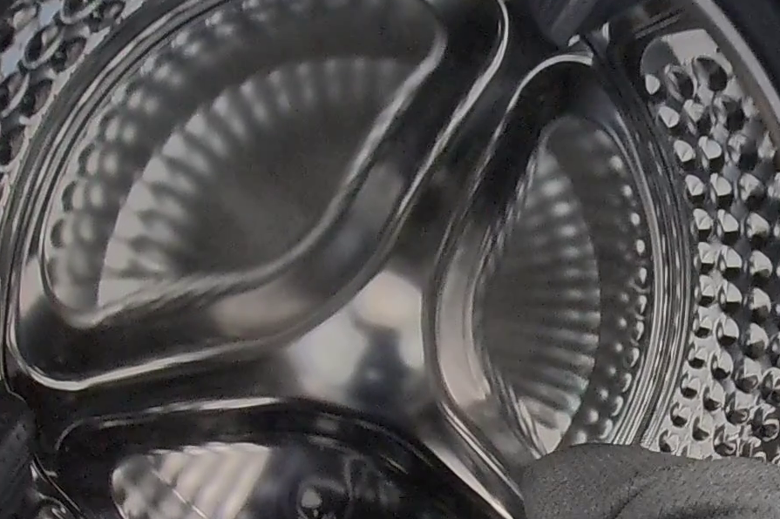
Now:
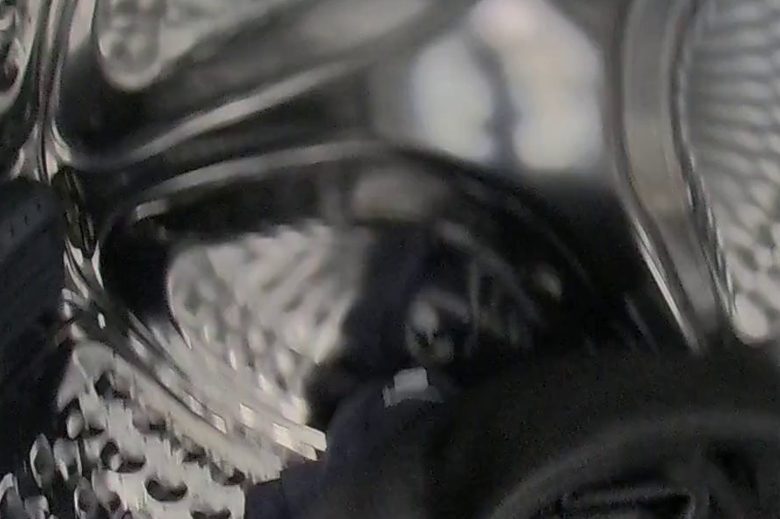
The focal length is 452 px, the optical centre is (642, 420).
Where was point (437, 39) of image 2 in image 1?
[311, 329]
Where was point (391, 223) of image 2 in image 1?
[279, 437]
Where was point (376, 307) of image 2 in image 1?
[271, 494]
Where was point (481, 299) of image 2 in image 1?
[353, 478]
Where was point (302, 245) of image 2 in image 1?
[214, 449]
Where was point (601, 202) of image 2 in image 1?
[427, 415]
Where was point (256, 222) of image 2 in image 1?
[179, 438]
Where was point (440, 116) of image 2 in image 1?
[315, 379]
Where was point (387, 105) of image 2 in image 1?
[276, 375]
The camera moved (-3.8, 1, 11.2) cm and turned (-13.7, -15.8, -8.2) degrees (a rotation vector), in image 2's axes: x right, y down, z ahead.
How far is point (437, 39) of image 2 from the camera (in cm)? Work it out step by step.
Same point in image 1: (311, 329)
Lens distortion: too large to triangulate
Depth by eye ~ 13.0 cm
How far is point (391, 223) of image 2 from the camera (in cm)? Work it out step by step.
Same point in image 1: (279, 437)
Lens distortion: too large to triangulate
Depth by eye ~ 18.2 cm
